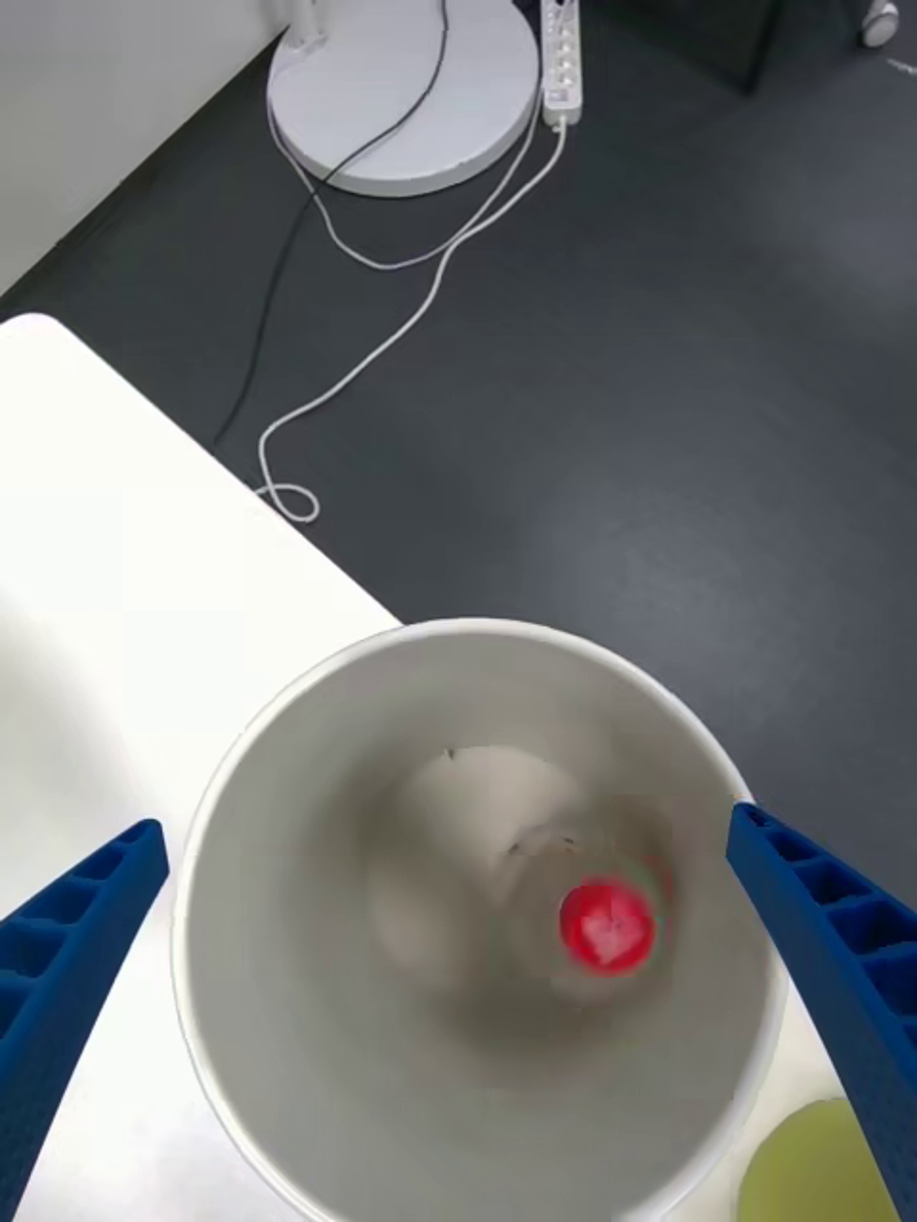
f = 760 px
For the red cap, the width is 4 cm.
